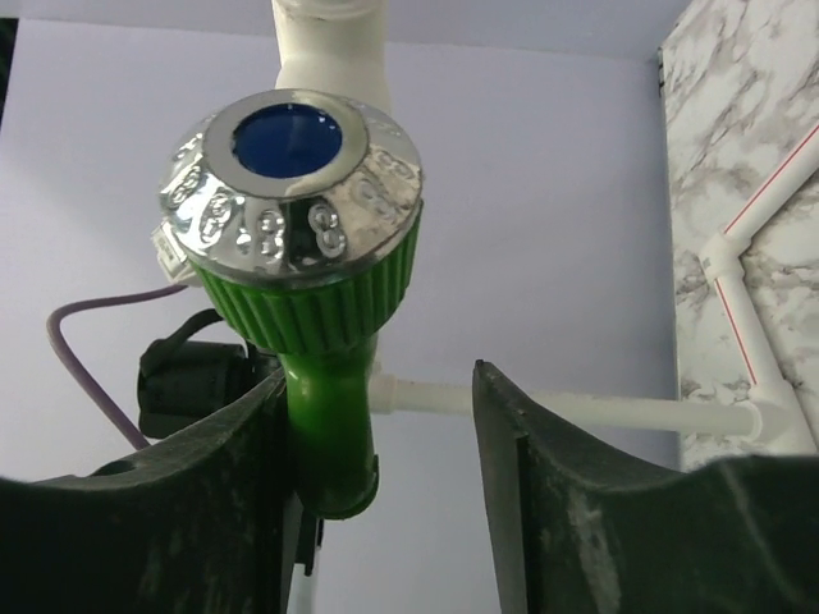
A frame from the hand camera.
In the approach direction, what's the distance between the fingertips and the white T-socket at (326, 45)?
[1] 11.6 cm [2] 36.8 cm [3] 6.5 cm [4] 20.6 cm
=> [3]
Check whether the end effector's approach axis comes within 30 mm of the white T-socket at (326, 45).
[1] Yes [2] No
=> [2]
